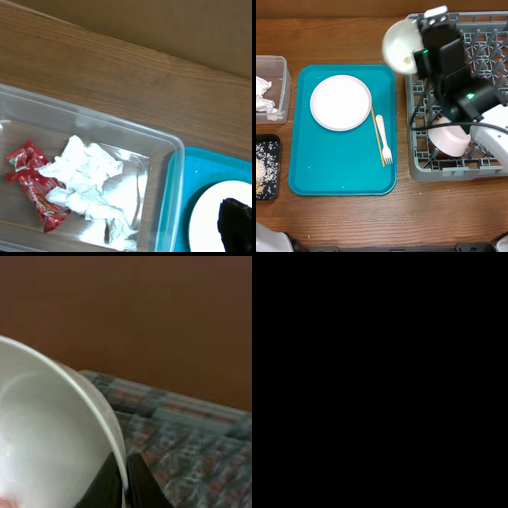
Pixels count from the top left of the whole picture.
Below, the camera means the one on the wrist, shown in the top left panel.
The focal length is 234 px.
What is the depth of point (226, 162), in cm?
43.8
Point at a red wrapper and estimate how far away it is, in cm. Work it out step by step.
Position in the image: (34, 184)
Opposite edges: (14, 152), (63, 219)
Size in the image = sqrt((63 - 14)^2 + (219 - 152)^2) = 83 px
Real size ≈ 12.5 cm
Depth = focal length * real size / size in the image = 234 * 12.5 / 83 = 35.2 cm
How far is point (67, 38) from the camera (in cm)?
47.5
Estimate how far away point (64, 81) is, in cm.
44.2
